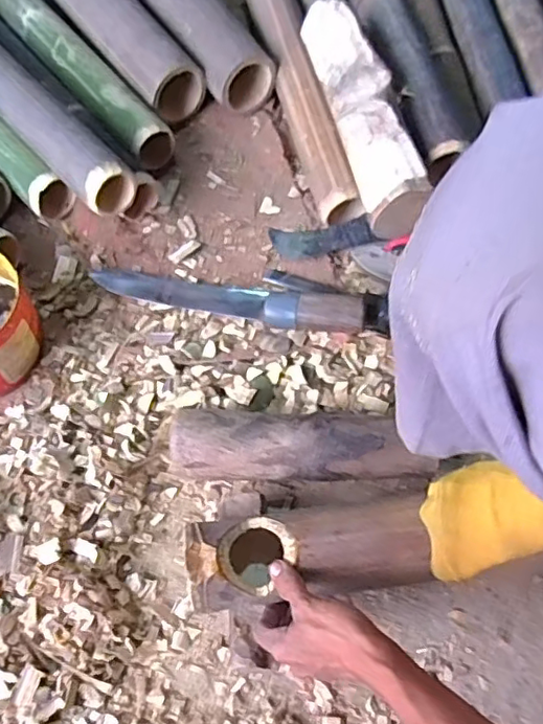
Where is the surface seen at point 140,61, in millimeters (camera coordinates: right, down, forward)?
(-159, -356, 799)

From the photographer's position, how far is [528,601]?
582mm

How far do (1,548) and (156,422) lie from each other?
0.645 feet

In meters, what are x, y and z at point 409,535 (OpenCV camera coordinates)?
(0.117, 0.148, 0.519)

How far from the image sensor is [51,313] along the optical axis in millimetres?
716

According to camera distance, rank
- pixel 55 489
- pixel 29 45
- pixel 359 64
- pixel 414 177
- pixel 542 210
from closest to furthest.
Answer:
pixel 542 210 → pixel 55 489 → pixel 414 177 → pixel 359 64 → pixel 29 45

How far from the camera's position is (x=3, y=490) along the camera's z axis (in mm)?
622

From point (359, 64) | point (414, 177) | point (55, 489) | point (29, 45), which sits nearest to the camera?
point (55, 489)

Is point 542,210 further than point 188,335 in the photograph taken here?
No

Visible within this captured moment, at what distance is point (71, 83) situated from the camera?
813 mm

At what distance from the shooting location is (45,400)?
66.5 cm

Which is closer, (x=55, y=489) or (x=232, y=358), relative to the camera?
(x=55, y=489)

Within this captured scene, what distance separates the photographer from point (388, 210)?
0.66 m

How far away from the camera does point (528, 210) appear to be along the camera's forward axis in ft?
0.60

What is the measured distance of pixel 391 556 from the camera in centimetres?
51.5

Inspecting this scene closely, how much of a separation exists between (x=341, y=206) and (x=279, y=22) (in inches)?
10.03

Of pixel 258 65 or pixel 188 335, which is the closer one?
pixel 188 335

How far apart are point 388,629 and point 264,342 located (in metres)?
0.32

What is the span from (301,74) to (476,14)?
0.782ft

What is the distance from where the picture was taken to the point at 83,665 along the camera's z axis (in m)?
0.54

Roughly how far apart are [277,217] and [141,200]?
16.4 cm

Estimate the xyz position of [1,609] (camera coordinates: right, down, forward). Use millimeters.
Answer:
(-257, 236, 561)

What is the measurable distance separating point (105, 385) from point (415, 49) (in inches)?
20.61
